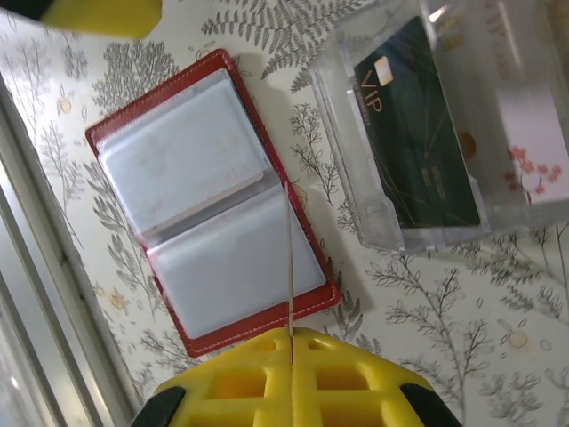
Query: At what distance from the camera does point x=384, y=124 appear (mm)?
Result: around 151 mm
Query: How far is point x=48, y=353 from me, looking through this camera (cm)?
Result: around 24.8 cm
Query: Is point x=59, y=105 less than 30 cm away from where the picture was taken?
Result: yep
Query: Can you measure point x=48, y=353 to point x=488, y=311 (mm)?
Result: around 292 mm
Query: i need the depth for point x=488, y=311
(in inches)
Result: around 7.4 in
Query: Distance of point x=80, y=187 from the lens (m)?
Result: around 0.227 m
